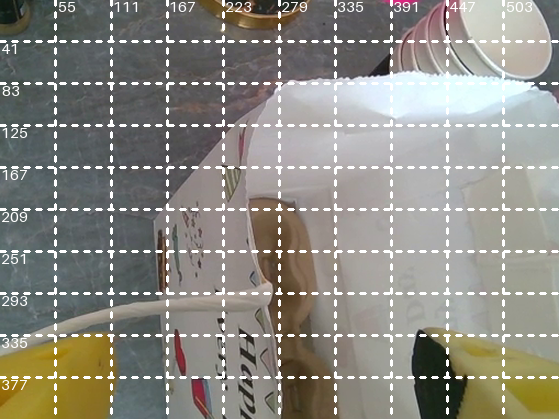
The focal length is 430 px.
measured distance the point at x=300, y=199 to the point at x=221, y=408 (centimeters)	18.1
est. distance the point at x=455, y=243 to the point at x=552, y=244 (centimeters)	5.3
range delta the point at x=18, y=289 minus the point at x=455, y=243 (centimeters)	9.2
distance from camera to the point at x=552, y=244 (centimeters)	17.0
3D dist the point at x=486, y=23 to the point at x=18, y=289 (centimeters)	40.7
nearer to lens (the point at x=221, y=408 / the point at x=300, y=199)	point at x=221, y=408
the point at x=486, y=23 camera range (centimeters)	33.1
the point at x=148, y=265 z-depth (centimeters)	35.2
